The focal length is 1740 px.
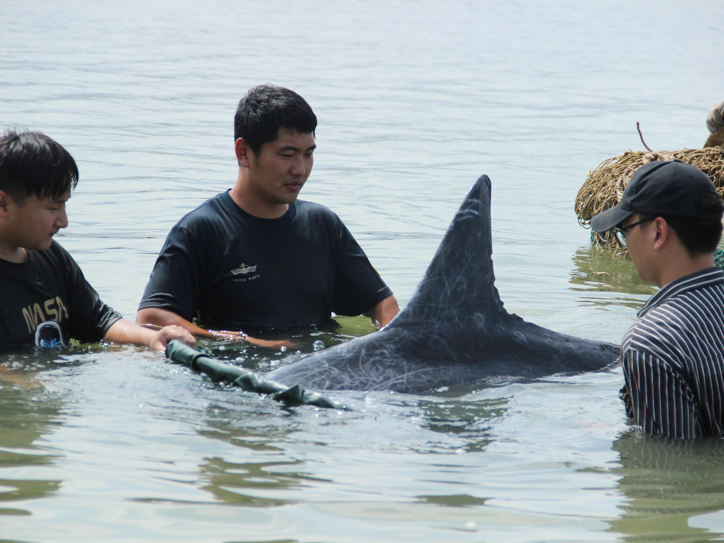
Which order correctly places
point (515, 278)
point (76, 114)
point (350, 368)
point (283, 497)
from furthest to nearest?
1. point (76, 114)
2. point (515, 278)
3. point (350, 368)
4. point (283, 497)

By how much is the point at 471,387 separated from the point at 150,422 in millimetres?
1411

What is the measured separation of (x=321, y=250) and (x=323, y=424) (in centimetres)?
302

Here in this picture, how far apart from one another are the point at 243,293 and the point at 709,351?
3904mm

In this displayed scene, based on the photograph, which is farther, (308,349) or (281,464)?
(308,349)

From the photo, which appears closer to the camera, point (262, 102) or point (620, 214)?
point (620, 214)

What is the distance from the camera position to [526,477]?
626cm

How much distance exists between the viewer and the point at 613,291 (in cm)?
1401

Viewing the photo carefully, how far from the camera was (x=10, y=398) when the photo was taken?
751 centimetres

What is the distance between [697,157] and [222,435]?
381 inches

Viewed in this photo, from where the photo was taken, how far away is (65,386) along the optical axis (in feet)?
25.8

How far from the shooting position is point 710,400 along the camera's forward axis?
6155 mm

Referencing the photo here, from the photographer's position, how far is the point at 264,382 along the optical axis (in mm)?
6839

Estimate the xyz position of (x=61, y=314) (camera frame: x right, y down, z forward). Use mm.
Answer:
(-1486, 212, 8583)

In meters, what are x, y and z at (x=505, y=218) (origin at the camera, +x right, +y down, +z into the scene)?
(1.65, -0.61, 19.96)

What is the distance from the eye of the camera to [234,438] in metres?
6.69

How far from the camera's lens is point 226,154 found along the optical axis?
25.5 metres

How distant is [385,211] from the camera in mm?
19860

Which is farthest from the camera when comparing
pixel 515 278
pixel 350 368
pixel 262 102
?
pixel 515 278

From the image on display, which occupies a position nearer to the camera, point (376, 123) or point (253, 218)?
point (253, 218)

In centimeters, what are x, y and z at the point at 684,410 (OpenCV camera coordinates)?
(113, 48, 605)

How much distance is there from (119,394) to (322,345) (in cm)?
198

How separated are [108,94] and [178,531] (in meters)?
30.4
